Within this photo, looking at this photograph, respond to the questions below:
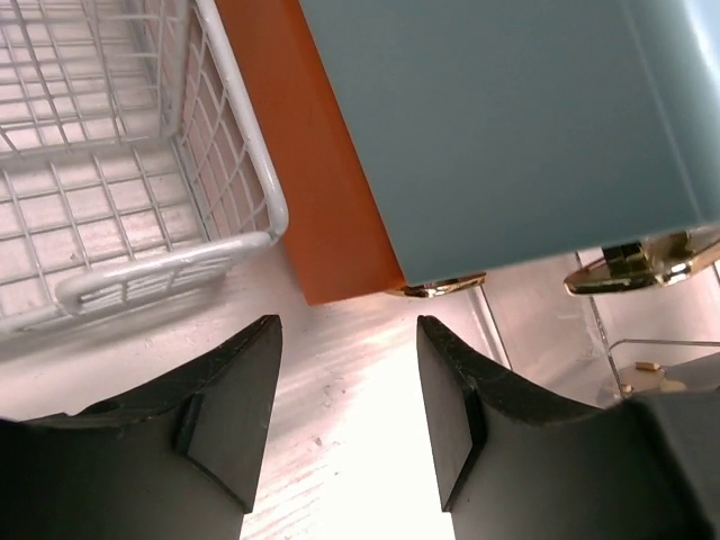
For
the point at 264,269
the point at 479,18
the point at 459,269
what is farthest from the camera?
the point at 264,269

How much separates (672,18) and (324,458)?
0.17 m

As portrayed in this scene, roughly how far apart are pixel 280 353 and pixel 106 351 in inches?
2.24

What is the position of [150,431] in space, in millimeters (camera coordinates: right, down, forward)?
(-30, 22, 62)

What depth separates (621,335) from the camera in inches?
10.17

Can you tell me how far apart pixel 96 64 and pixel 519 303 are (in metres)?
0.21

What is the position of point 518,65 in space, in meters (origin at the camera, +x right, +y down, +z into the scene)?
(0.022, -0.030, 0.062)

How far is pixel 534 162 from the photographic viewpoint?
65mm

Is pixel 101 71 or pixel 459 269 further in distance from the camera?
pixel 101 71

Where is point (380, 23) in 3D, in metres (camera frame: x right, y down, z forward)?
(0.003, -0.048, 0.083)

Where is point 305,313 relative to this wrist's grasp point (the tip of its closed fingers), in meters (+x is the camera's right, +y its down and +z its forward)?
(-0.017, -0.001, 0.026)

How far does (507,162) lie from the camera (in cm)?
6.9

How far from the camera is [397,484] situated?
183mm

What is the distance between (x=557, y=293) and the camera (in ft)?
0.79

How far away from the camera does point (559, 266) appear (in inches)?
9.59

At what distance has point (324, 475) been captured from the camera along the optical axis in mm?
170

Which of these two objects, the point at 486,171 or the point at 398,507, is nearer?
the point at 486,171

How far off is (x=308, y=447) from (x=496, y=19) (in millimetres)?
153

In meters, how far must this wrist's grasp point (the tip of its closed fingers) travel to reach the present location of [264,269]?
0.04

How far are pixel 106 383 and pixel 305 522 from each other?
0.09 meters

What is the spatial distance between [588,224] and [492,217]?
0.058 feet

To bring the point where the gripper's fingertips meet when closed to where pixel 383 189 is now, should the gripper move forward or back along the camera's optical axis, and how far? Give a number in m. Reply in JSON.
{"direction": "back", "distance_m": 0.049}

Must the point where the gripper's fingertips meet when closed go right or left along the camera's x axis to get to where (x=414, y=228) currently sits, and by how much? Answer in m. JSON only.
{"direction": "right", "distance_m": 0.017}

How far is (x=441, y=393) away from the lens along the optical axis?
0.10 m

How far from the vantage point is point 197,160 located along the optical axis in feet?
0.52

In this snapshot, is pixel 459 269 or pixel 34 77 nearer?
pixel 459 269

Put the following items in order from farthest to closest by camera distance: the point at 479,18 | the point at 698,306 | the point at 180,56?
the point at 698,306, the point at 180,56, the point at 479,18
